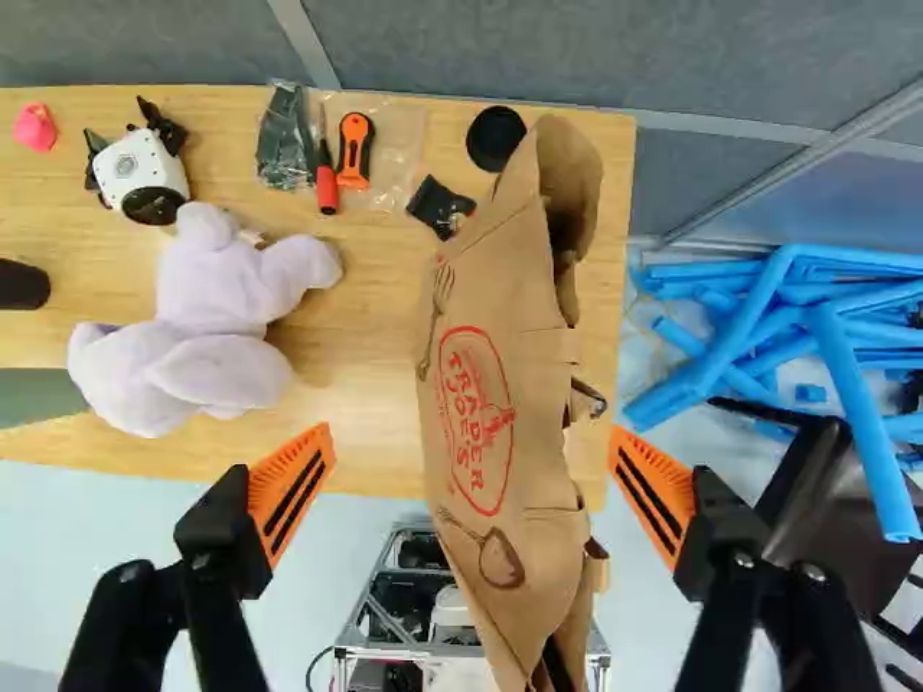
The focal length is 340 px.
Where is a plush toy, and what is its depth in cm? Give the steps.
Pixel: (199, 356)
Opposite edges: (142, 435), (240, 236)
Apparent size = √((240 - 142)² + (435 - 236)²) = 222 px
Actual size ≈ 24.9 cm
Depth = focal length × actual size / apparent size = 340 × 24.9 / 222 = 38.1 cm
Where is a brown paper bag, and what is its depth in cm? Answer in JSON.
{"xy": [495, 352], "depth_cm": 27.9}
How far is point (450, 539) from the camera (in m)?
0.355
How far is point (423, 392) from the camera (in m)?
0.482
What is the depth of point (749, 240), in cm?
109.8
